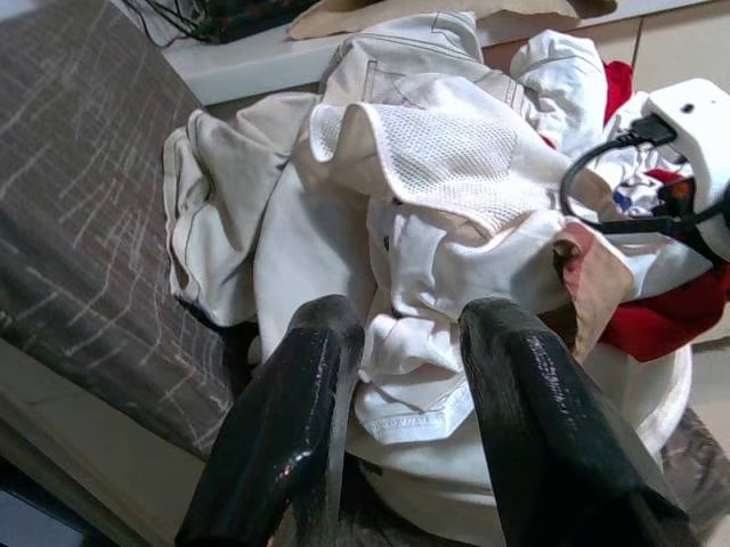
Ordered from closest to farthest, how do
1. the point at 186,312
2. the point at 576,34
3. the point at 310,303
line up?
the point at 310,303 < the point at 186,312 < the point at 576,34

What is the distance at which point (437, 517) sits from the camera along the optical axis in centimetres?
41.9

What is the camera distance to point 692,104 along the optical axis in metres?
0.252

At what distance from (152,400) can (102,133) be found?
0.205 meters

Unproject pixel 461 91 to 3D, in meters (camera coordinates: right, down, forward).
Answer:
(0.066, -0.136, 0.336)

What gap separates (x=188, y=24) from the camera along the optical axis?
68.9cm

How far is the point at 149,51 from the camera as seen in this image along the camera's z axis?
1.524 feet

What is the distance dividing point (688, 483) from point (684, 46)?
0.508 m

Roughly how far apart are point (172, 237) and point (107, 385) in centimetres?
13.3

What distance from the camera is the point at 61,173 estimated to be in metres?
0.280

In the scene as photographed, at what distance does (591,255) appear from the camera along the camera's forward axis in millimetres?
234

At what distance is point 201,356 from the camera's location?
32.5 centimetres

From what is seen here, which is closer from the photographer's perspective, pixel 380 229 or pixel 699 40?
pixel 380 229

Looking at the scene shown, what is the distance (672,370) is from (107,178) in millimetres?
431

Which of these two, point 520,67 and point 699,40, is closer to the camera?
point 520,67

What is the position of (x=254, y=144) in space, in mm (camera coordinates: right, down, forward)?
(-90, -104, 359)

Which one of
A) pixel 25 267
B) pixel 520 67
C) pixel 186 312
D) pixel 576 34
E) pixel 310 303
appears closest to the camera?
pixel 310 303

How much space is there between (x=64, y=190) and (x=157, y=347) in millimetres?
109

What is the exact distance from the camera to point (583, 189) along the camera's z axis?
0.299 metres

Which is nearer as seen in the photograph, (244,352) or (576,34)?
(244,352)

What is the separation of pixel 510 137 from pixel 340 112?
121mm

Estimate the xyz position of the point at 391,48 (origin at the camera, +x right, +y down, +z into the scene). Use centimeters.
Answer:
(2.3, -24.6, 49.2)

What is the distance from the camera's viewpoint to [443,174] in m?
0.274
